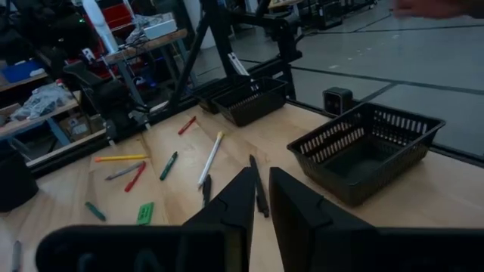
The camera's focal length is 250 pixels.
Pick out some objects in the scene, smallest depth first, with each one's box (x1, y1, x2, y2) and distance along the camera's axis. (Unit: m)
black pen: [250, 155, 269, 218]; 0.323 m
black plastic basket: [287, 103, 445, 206]; 0.363 m
green eraser: [137, 202, 154, 225]; 0.374 m
black pen: [203, 175, 212, 208]; 0.402 m
black plastic basket: [213, 78, 287, 127]; 0.525 m
black plastic basket: [193, 75, 250, 114]; 0.760 m
clear plastic bag: [10, 83, 73, 121]; 1.884 m

